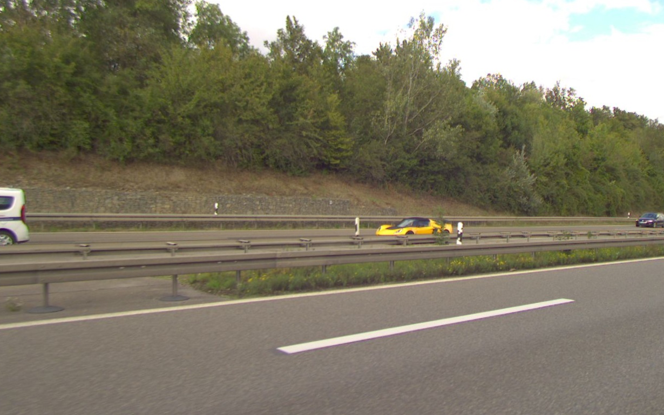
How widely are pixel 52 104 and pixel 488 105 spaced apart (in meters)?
37.9

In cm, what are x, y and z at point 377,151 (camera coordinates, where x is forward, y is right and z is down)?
(3977, 341, -397)

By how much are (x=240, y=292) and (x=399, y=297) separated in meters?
2.88

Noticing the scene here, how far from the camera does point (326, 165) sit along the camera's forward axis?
3732cm

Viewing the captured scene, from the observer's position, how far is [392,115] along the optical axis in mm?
44130

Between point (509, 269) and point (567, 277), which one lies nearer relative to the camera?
point (567, 277)

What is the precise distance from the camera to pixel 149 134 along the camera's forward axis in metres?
29.1

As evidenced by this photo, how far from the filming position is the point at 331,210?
33.4m

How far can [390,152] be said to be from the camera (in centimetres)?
3983

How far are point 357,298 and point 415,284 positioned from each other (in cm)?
212

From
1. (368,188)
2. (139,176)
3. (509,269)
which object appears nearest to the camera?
(509,269)

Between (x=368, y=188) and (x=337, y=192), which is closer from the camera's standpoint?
(x=337, y=192)

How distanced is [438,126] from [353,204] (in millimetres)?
9759

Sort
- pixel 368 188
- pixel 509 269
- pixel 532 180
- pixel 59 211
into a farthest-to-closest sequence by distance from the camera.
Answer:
pixel 532 180 > pixel 368 188 > pixel 59 211 > pixel 509 269

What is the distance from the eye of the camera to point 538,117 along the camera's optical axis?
60.6 meters

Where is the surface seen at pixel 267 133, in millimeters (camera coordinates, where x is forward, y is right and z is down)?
(33135, -3864, -4351)

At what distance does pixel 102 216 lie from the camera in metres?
24.7

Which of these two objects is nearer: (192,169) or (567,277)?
(567,277)

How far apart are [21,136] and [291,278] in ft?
68.9

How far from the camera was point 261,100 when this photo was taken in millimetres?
32369

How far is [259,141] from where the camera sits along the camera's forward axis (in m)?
34.2

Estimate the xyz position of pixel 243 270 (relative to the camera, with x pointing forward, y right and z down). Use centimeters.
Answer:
(1049, -170, 116)

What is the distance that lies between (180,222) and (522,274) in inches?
749
